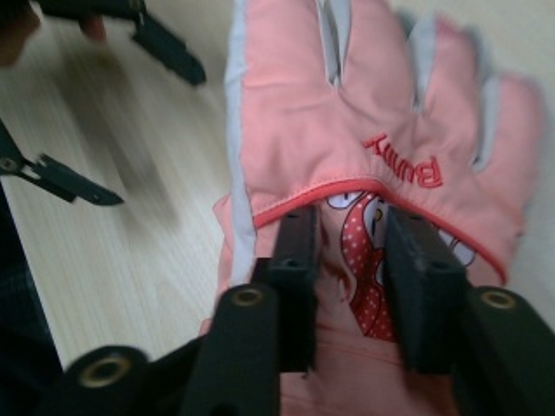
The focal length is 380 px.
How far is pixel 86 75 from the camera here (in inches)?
10.47

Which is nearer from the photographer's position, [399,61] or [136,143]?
[399,61]

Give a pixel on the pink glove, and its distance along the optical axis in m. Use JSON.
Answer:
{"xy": [354, 105], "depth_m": 0.105}

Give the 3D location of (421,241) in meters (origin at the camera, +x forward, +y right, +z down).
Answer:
(0.078, 0.031, 0.007)

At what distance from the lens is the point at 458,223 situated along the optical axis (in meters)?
0.10

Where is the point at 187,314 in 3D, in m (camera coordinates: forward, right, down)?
(0.195, -0.045, 0.054)

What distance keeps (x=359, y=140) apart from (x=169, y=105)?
0.17 meters

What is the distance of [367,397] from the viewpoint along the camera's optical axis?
0.08 meters

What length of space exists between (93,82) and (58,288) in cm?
13.3

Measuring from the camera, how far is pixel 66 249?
0.756 ft

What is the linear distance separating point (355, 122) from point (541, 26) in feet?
0.49

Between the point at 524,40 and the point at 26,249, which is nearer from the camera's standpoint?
the point at 524,40

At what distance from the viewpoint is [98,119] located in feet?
0.82

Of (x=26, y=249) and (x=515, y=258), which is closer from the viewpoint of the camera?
(x=515, y=258)

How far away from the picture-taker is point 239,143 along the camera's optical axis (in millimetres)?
113

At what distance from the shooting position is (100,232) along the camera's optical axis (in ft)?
0.74

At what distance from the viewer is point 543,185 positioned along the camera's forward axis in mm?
157

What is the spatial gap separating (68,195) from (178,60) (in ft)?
0.28
